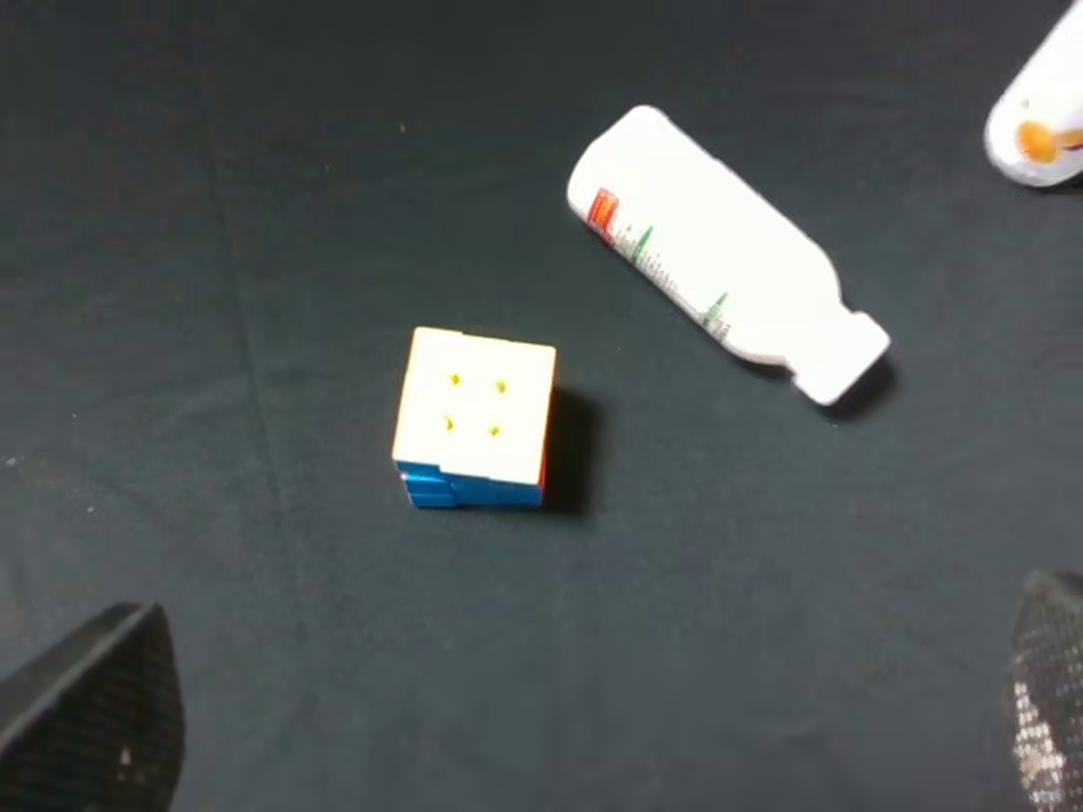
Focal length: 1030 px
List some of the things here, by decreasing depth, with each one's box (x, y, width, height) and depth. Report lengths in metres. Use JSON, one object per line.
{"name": "white bottle", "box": [985, 2, 98, 186], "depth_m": 0.470}
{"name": "white bottle", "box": [567, 107, 323, 299], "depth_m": 0.429}
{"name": "rubik's cube", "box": [393, 326, 164, 182], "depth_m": 0.389}

